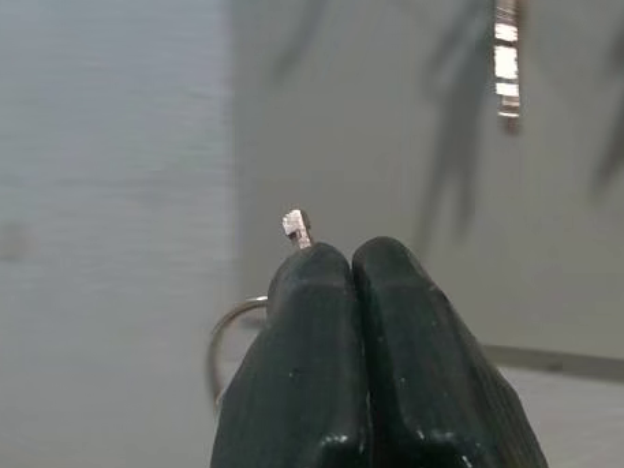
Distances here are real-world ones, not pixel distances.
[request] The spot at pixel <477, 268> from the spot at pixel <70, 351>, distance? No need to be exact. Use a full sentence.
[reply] The distance from the spot at pixel <477, 268> to the spot at pixel <70, 351> is 23 cm.
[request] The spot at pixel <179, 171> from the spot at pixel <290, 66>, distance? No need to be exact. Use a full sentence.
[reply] The distance from the spot at pixel <179, 171> to the spot at pixel <290, 66> is 7 cm.
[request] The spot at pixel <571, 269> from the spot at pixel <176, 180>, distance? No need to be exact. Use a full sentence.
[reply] The distance from the spot at pixel <571, 269> to the spot at pixel <176, 180> is 17 cm.
